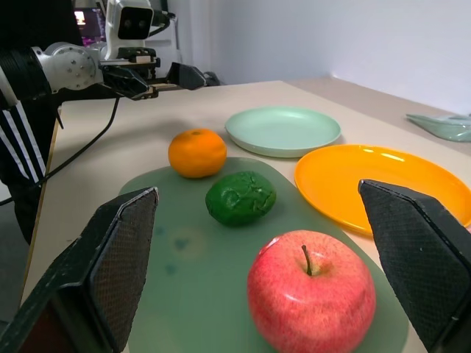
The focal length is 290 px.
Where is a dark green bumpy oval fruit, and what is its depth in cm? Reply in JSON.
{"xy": [241, 198], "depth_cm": 27.0}
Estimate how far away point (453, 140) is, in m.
0.516
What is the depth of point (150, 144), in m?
0.470
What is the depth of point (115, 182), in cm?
36.9
